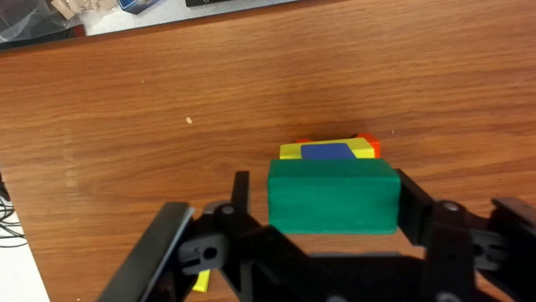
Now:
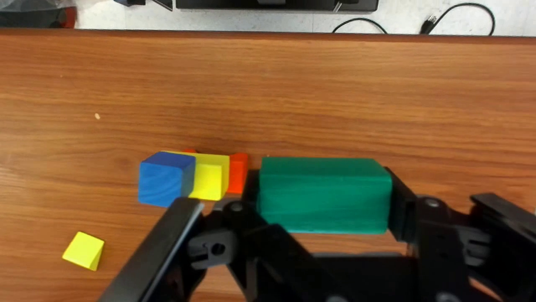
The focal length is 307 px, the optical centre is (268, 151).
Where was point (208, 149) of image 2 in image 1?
[323, 136]
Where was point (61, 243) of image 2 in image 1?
hidden
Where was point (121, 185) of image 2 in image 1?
[223, 193]
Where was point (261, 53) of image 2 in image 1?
[377, 12]
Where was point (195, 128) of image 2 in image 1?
[304, 115]
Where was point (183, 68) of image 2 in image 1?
[284, 48]
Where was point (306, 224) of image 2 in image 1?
moved
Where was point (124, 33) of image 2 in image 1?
[210, 18]
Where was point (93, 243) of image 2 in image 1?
hidden
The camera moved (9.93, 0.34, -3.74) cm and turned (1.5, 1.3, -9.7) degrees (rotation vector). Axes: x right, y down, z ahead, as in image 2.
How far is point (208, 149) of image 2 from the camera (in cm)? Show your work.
In image 1: (323, 136)
Lens distortion: small
Corrected for the turn = (323, 136) rotated by (-1.5, -1.3, 9.7) degrees = (317, 153)
Shift in x = 317 - 208 = 109 px
Pixels from centre = 317 - 268 = 49 px
Depth = (focal length * move right - pixels from centre * move ahead) / shift = (307 * 9.93 - 49 * (-3.74)) / 109 = (3048.51 - (-183.26)) / 109 = 3231.77 / 109 = 29.6 cm
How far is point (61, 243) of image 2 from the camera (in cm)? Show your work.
In image 1: hidden, so can't triangulate
Depth ≈ 34.6 cm
